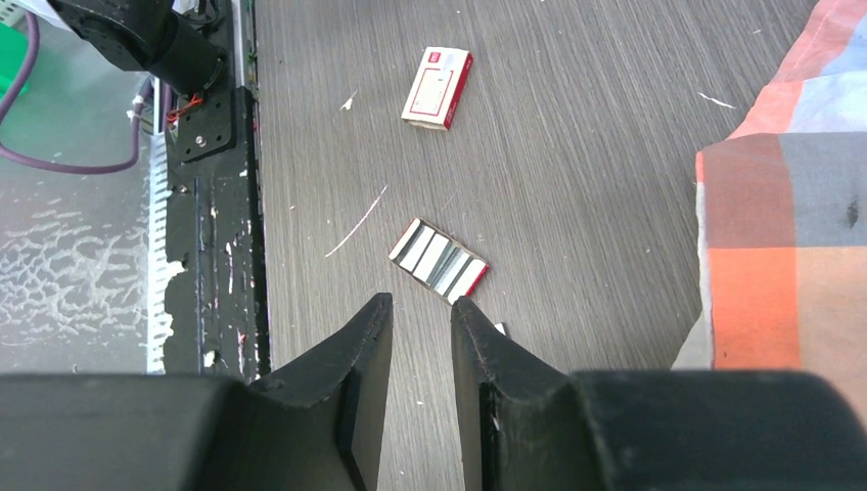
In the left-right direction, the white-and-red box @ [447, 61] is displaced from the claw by 20 millimetres to the right.
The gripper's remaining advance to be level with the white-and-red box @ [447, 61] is 272 millimetres.
